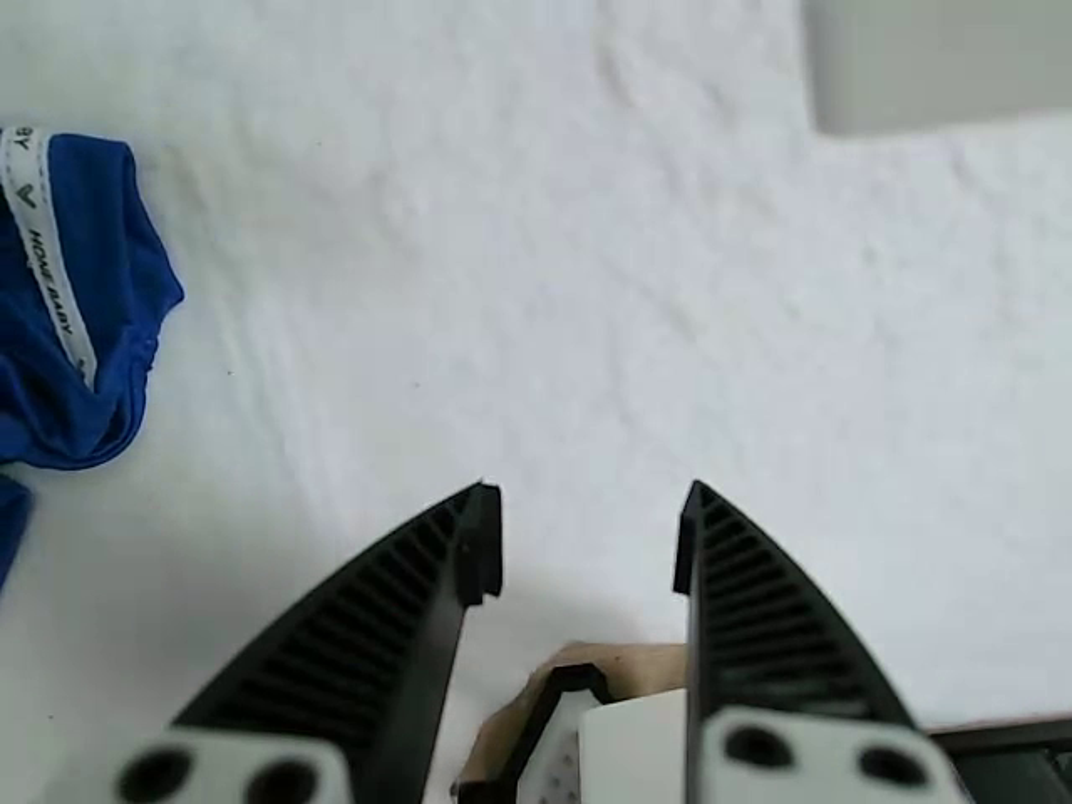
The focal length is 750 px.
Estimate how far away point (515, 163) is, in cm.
19.6
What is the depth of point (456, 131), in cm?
19.3
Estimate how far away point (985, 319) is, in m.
0.210
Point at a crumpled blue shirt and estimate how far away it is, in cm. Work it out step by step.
Position in the image: (76, 302)
Edges: (92, 136), (92, 466)
Apparent span = 466 − 136 = 330 px
Real span ≈ 8.3 cm
Depth = focal length × real span / apparent span = 750 × 8.3 / 330 = 18.9 cm
